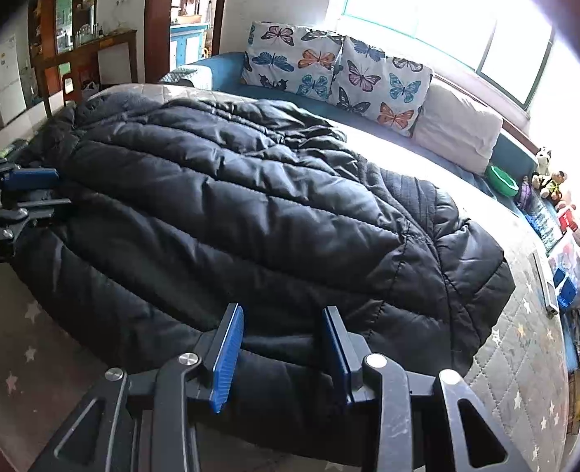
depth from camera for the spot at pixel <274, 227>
approx. 0.131 meters
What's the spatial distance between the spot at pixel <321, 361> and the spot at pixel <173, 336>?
approx. 0.073 meters
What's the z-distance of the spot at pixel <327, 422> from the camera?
approx. 0.092 meters
